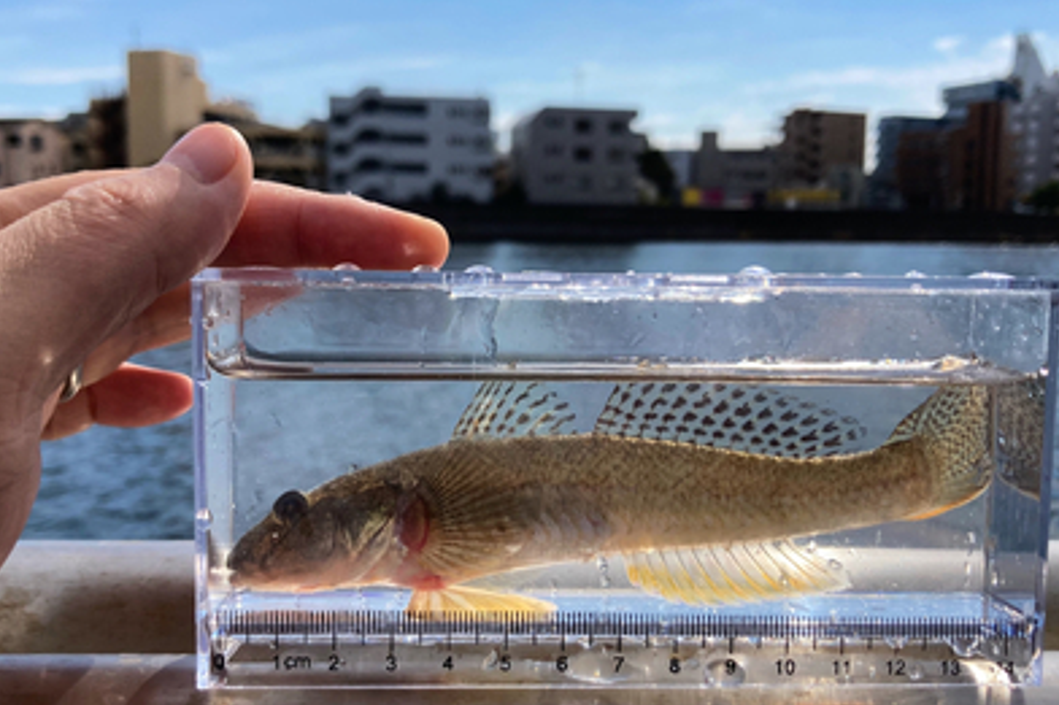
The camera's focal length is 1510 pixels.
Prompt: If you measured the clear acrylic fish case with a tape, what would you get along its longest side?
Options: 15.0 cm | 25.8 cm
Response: 15.0 cm

